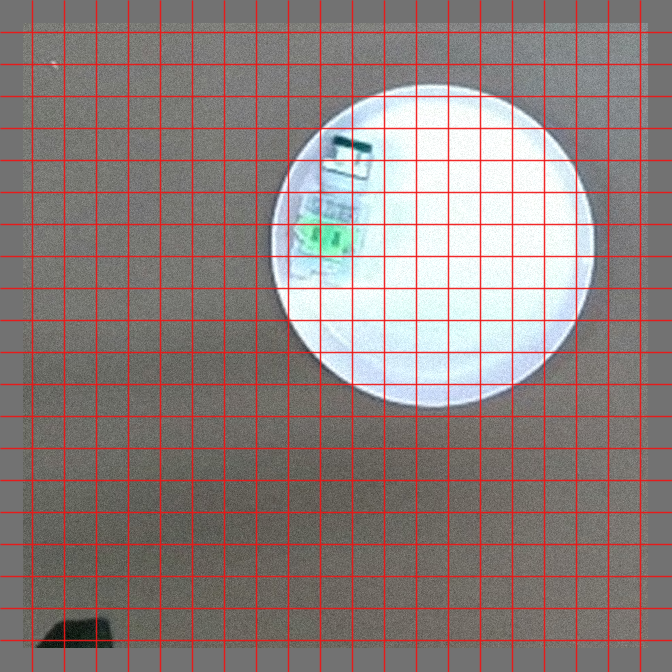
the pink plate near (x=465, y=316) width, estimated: 7.2 inches.
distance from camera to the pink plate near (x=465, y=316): 24.2 inches.
